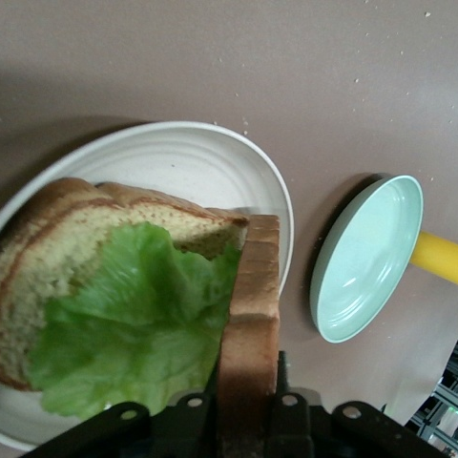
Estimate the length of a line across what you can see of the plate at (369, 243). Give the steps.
True size ≈ 19.2 cm
Opposite edges: (321, 334), (408, 175)
Apparent size = √((408 - 321)² + (334 - 175)²) = 181 px
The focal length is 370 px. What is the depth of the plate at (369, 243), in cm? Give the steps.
Distance = focal length × true size / apparent size = 370 × 19.2 / 181 = 39.2 cm
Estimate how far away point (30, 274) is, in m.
0.158
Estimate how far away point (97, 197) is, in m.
0.170
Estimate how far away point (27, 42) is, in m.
0.145
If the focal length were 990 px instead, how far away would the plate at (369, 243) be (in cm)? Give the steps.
Distance = focal length × true size / apparent size = 990 × 19.2 / 181 = 105.0 cm
